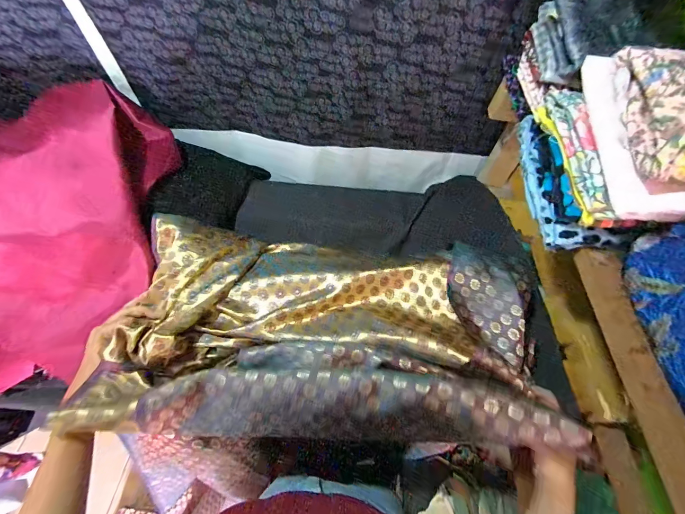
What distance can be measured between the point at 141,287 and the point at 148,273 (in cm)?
2.4

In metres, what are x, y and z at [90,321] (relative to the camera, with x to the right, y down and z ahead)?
(-0.373, 0.095, 0.446)

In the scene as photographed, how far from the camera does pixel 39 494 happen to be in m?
0.33

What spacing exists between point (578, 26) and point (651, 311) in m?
0.37

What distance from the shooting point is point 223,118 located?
2.554 ft

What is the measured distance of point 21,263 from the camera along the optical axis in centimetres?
41.0

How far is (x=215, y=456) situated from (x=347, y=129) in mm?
720

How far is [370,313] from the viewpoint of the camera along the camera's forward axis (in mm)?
444

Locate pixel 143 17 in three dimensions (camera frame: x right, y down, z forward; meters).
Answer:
(-0.380, -0.458, 0.580)

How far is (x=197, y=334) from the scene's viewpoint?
0.42m

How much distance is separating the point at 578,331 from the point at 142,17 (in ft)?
3.24

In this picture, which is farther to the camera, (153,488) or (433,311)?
(153,488)

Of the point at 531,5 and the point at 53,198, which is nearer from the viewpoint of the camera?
the point at 53,198

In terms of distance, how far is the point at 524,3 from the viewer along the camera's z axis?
0.53 m

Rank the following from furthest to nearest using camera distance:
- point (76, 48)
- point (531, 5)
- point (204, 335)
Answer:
point (76, 48)
point (531, 5)
point (204, 335)

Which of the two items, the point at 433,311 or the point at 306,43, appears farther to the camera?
the point at 306,43

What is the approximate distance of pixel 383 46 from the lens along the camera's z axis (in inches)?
23.77

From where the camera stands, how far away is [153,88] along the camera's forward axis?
0.70 m

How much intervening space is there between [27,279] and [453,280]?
0.62m

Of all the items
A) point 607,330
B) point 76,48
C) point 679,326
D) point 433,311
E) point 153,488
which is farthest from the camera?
point 153,488

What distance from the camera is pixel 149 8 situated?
56.9 centimetres

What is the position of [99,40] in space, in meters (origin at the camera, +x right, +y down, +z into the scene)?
(-0.505, -0.449, 0.629)

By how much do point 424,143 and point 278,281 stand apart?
1.835ft
